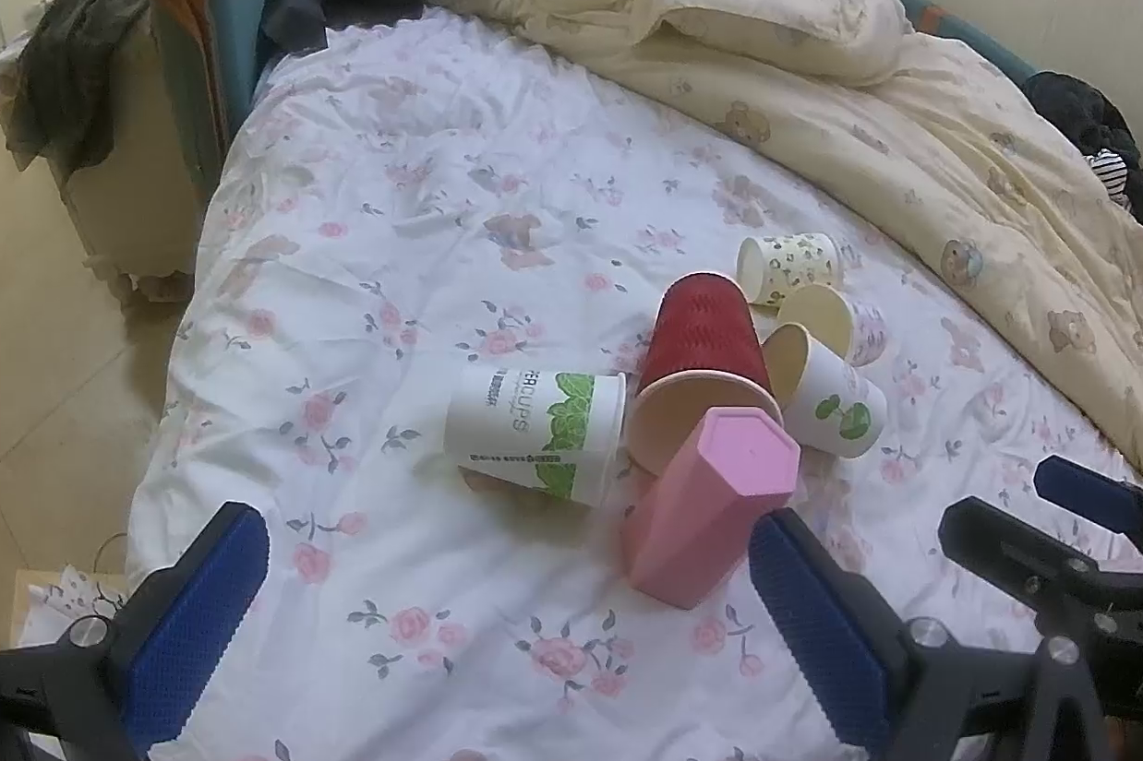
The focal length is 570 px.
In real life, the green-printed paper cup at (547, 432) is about 3.3 in long.
